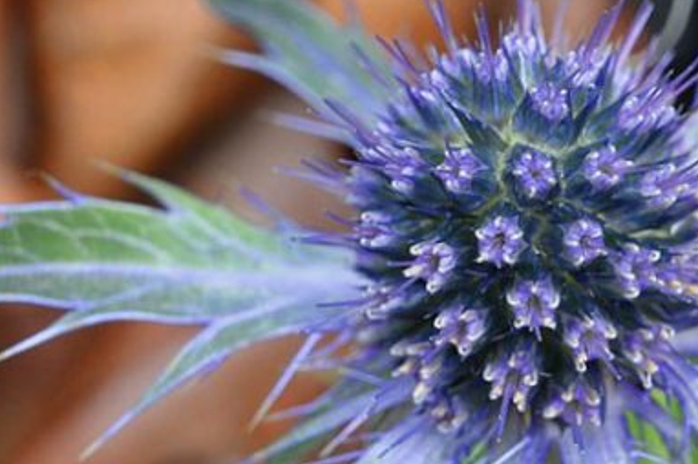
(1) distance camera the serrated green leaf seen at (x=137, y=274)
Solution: Roughly 12.4 cm from the viewpoint.
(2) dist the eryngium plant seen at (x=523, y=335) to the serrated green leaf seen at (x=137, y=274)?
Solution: roughly 2.2 cm
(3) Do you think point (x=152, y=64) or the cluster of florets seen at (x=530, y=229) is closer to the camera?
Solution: The cluster of florets seen at (x=530, y=229) is closer to the camera.
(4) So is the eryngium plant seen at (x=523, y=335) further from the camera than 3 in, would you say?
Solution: Yes
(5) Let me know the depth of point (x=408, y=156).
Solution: It's roughly 12.2 cm from the lens.
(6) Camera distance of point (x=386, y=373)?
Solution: 12.8 cm or so.
